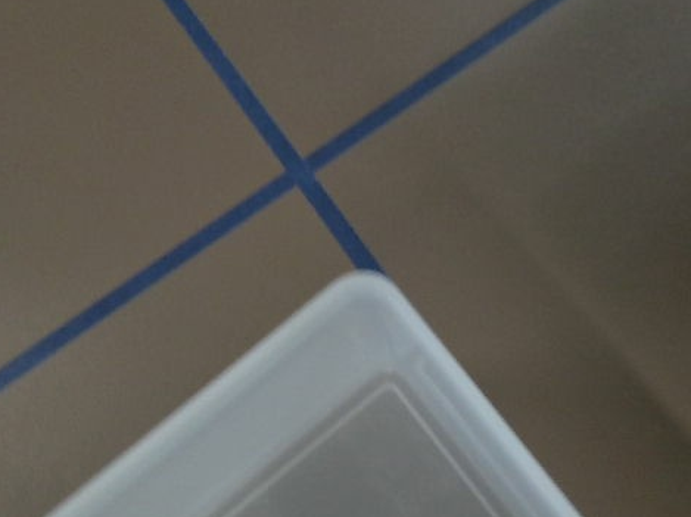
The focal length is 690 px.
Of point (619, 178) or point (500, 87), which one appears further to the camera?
point (500, 87)

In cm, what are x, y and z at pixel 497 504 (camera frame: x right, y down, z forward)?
(6.8, 11.0, 29.8)

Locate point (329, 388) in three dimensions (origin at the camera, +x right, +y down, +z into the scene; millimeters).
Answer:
(-8, 63, 329)

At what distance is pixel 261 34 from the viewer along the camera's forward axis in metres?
0.407

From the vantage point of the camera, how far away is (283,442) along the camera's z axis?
324mm

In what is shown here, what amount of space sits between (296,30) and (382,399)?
220 millimetres

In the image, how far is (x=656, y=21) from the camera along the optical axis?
0.371m

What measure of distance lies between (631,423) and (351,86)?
0.229 metres

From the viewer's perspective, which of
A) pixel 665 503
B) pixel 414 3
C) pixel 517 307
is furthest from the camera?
pixel 414 3

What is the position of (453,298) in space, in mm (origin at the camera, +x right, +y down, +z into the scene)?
(53, 20, 337)

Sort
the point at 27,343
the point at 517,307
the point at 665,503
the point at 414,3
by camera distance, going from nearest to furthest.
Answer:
1. the point at 665,503
2. the point at 517,307
3. the point at 27,343
4. the point at 414,3

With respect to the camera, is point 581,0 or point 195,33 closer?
point 581,0

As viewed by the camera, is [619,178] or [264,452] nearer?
[264,452]

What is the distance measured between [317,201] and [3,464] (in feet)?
0.670

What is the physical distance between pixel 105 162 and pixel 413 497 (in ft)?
0.809

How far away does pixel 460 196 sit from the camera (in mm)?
354

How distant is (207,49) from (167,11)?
3.9cm

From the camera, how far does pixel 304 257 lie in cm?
35.6

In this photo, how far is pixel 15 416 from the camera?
35.1 centimetres

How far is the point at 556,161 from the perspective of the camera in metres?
0.353

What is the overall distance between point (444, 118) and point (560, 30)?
83 millimetres

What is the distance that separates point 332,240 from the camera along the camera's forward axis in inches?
14.05

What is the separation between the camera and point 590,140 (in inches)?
13.92
